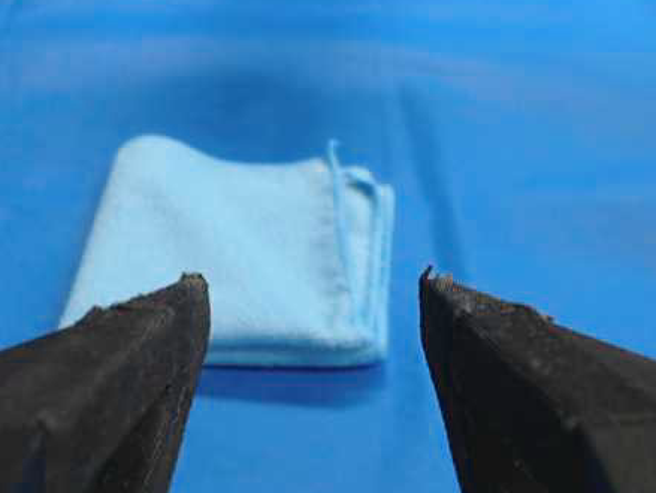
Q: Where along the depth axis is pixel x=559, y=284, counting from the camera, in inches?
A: 19.1
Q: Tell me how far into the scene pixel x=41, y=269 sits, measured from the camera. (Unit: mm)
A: 477
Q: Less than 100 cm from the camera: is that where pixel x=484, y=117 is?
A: Yes
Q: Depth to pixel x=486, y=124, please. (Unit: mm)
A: 586
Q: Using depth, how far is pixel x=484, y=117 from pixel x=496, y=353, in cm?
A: 49.7
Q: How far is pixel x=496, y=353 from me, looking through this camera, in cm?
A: 10.9
